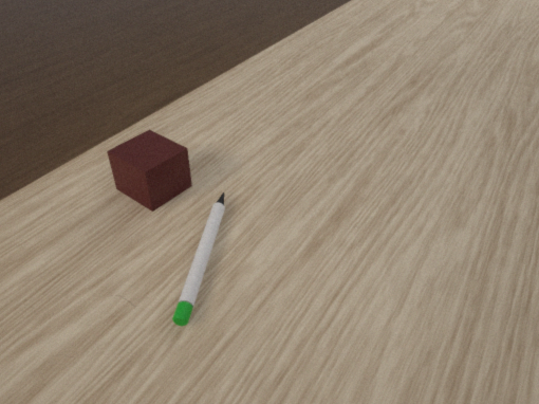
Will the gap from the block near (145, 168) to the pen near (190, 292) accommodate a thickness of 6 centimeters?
Nope
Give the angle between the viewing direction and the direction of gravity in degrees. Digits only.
51
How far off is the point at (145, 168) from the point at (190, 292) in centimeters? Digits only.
9
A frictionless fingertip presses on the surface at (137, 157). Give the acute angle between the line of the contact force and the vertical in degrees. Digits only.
0
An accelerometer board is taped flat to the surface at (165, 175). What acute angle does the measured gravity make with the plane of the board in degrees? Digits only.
0
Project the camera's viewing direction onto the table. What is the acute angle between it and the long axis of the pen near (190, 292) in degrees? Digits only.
7
